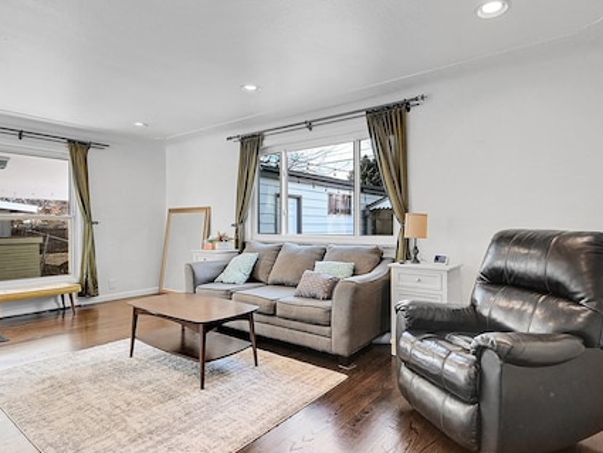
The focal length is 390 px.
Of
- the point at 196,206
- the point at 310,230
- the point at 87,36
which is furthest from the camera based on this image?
the point at 196,206

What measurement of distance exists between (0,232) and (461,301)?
5500mm

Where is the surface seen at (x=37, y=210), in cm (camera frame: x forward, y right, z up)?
(537, -357, 21)

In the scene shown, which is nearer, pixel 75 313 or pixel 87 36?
pixel 87 36

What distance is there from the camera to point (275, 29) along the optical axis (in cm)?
266

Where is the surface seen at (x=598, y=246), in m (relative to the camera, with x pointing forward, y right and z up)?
(1.99, 1.56, -0.10)

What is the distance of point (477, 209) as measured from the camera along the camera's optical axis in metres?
3.41

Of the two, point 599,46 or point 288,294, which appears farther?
point 288,294

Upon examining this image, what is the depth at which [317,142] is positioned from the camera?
4713 mm

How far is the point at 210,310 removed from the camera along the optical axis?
309cm

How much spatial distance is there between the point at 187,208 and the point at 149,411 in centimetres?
416

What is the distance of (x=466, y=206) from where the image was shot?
348cm

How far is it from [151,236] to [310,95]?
12.6 ft

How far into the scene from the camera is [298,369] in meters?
3.07

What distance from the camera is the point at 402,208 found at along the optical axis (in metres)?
3.81

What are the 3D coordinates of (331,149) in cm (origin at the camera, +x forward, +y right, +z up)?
(466, 37, 93)

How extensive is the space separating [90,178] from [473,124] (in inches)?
203

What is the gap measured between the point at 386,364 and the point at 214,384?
1.37 m

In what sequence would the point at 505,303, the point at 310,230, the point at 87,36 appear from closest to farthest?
the point at 505,303 → the point at 87,36 → the point at 310,230

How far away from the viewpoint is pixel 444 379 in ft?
6.32

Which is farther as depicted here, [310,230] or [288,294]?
[310,230]

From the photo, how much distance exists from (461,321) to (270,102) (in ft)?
9.95

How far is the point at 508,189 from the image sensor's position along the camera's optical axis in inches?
127
